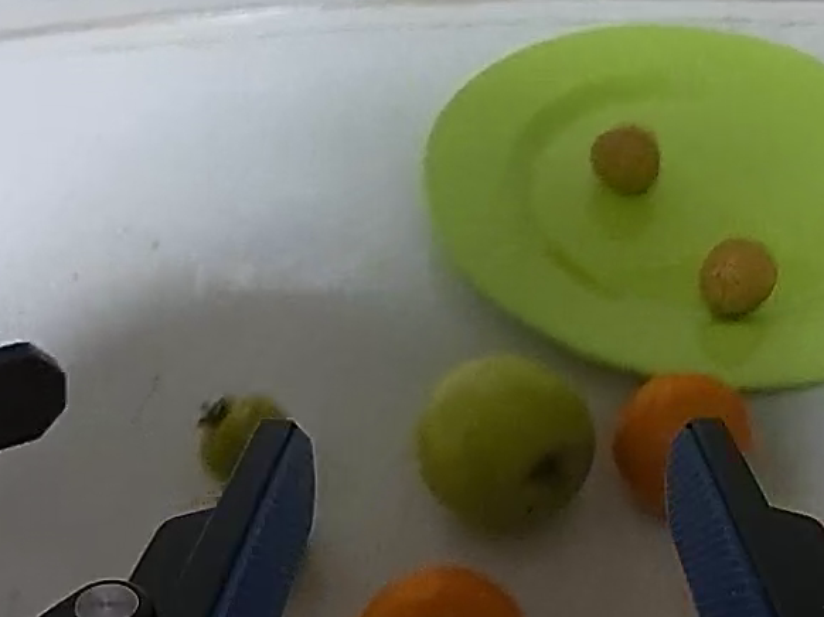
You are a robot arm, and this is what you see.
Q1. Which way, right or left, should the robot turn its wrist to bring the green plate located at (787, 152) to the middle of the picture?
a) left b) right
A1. b)

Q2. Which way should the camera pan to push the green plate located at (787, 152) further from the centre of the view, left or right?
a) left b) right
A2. a)

